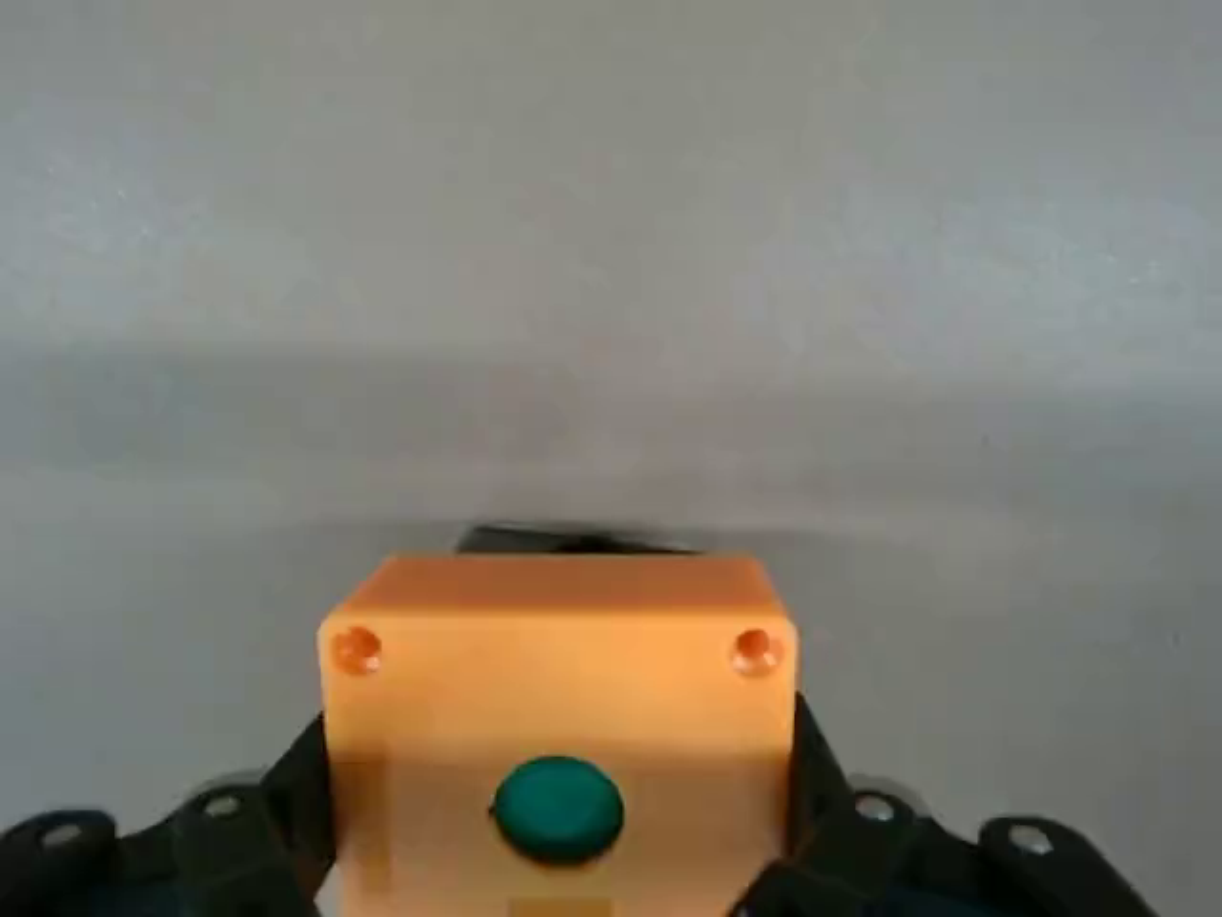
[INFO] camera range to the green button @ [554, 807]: 12.0 centimeters
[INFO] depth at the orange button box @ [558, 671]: 11.7 centimeters
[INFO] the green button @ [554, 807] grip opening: 2.2 centimeters
